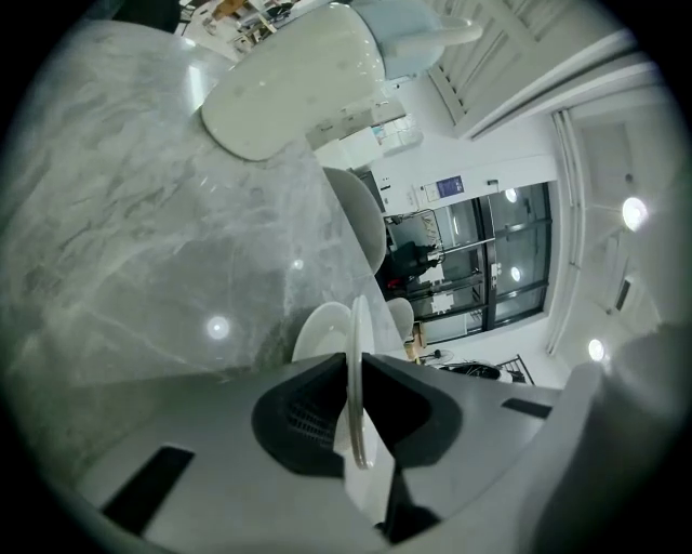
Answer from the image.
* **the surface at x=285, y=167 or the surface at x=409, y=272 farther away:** the surface at x=409, y=272
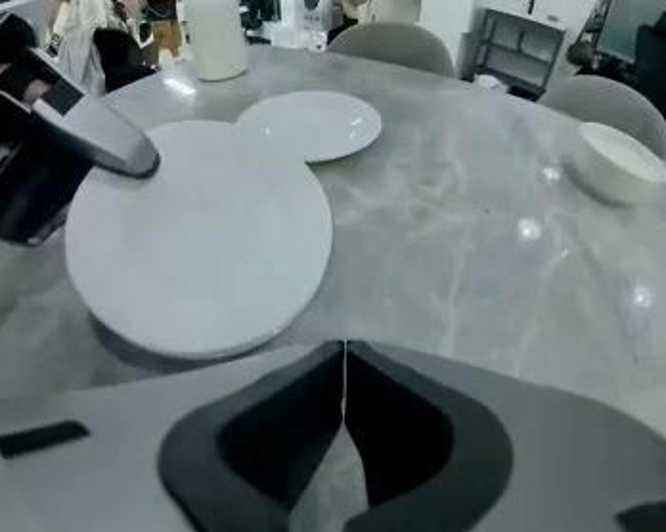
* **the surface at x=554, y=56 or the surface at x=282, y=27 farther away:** the surface at x=282, y=27
